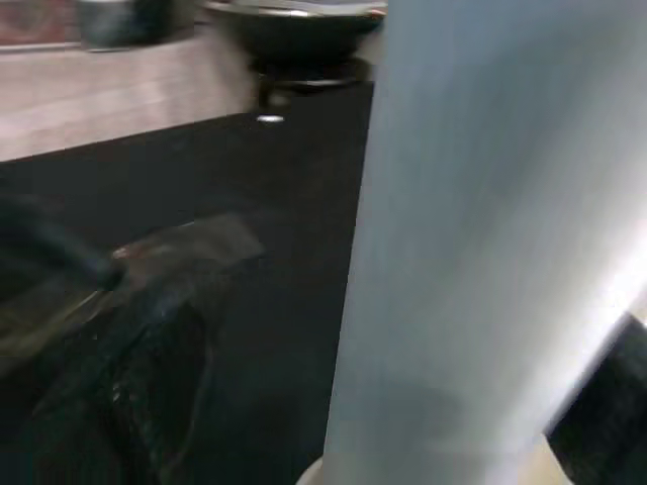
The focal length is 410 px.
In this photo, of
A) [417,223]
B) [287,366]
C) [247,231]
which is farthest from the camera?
[247,231]

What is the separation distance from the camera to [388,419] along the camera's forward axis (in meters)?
0.068

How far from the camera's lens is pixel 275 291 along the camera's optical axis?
232 millimetres

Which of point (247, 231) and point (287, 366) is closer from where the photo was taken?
point (287, 366)

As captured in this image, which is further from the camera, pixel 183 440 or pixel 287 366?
pixel 287 366

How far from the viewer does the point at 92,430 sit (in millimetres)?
53

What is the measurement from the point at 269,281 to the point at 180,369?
0.560 feet

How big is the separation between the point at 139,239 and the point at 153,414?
224 mm

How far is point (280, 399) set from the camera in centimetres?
18.0

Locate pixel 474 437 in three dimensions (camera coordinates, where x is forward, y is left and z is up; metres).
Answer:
(0.064, -0.024, -0.031)

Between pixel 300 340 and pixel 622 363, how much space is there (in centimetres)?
16.0

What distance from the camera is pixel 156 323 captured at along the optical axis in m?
0.063

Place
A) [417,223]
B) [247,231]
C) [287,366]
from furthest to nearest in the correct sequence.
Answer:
[247,231]
[287,366]
[417,223]

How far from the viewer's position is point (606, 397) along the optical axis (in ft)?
0.206

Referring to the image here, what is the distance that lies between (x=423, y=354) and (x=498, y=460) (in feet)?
0.078

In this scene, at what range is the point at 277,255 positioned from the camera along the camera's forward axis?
0.854ft

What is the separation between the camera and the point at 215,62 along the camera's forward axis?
0.816 m

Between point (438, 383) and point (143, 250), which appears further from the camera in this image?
point (143, 250)

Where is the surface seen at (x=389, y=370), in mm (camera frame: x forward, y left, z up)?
(64, -10, -21)

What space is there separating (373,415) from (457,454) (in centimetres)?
1.5

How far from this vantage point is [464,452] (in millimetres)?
66

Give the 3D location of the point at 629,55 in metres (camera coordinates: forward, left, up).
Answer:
(0.036, -0.027, 0.016)

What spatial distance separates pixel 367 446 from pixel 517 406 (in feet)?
0.091
